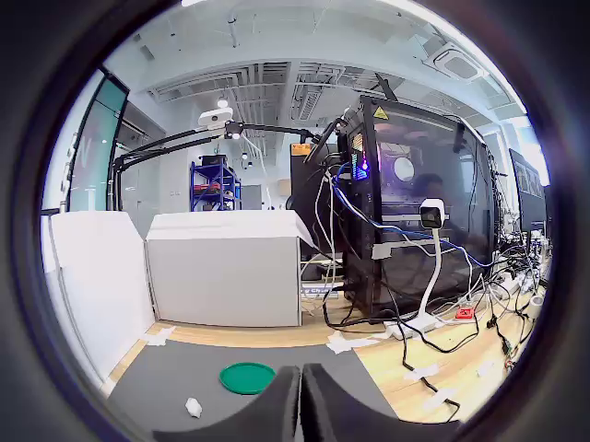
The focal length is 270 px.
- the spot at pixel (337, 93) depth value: 372 centimeters
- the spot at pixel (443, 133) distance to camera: 50 centimeters
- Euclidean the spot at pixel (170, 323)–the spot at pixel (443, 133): 81 centimeters
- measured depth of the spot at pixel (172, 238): 47 centimeters
